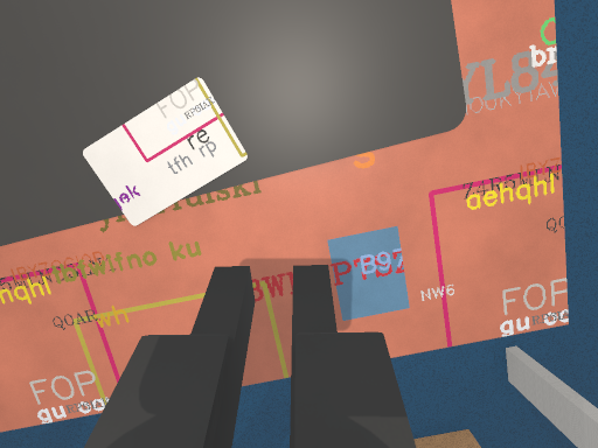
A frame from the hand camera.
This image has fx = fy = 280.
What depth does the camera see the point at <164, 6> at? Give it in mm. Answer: approx. 157 millimeters
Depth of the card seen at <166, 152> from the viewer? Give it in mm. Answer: approx. 170 millimeters
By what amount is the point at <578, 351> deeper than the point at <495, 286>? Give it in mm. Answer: approx. 1062 millimeters
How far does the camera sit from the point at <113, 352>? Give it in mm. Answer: approx. 193 millimeters
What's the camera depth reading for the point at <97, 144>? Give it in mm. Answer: approx. 169 millimeters
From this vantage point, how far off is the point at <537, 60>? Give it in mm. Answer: approx. 165 millimeters
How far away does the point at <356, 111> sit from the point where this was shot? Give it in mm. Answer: approx. 168 millimeters
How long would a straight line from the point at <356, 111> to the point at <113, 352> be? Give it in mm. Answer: approx. 226 millimeters
